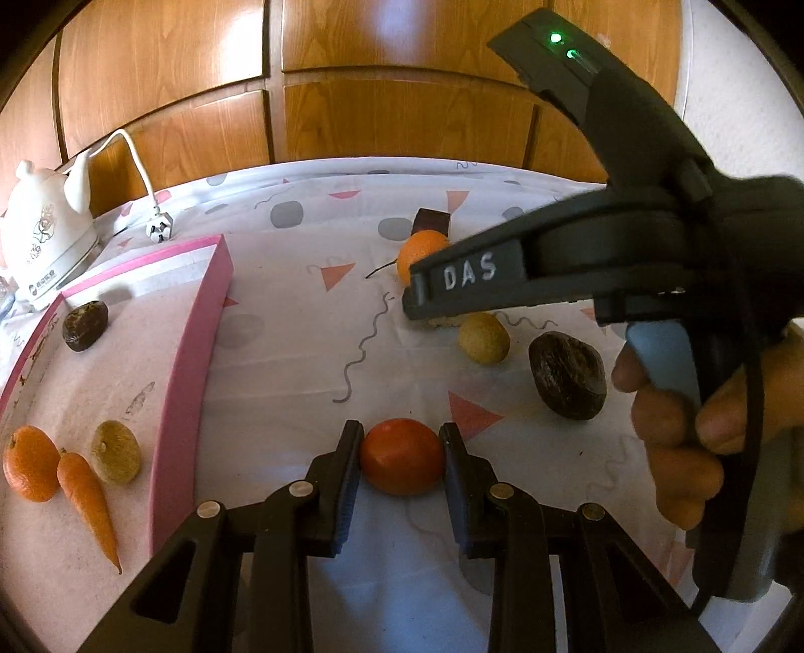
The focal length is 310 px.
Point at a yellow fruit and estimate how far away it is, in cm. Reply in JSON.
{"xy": [484, 338], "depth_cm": 14.4}
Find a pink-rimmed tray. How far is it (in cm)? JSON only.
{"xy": [143, 375], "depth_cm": 12.6}
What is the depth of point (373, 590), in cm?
7.9
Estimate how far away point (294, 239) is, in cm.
23.5
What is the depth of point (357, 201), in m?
0.256
